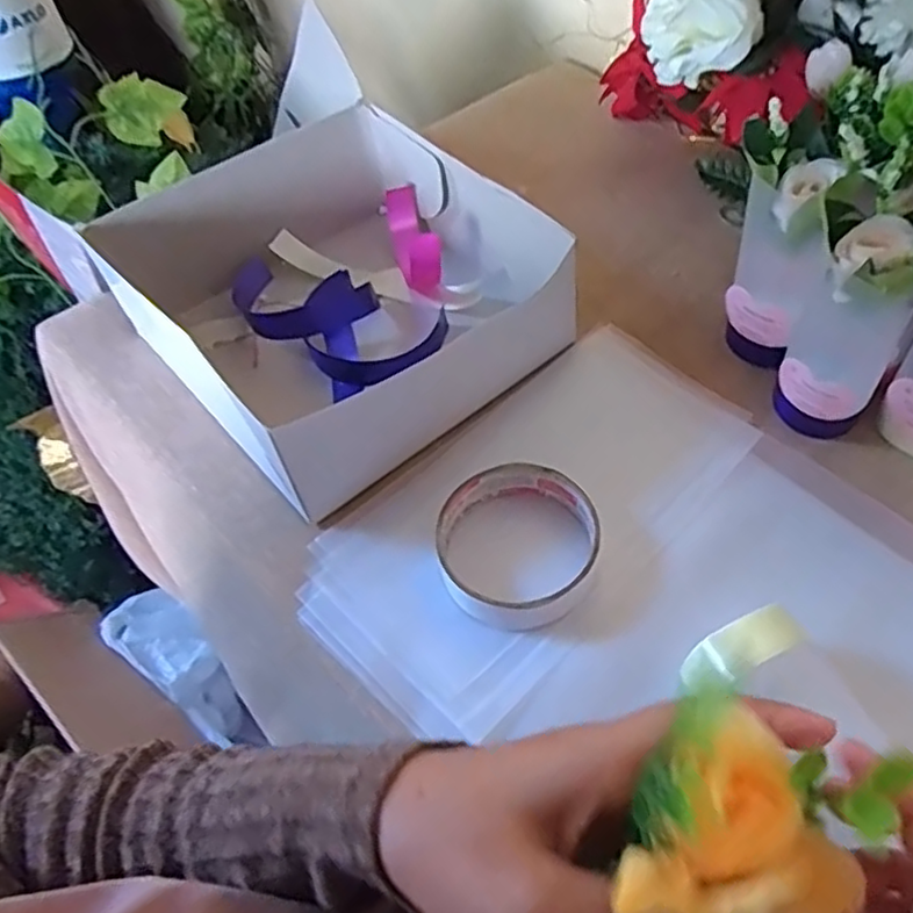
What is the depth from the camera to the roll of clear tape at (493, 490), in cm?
37.6
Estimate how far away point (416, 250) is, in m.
0.479
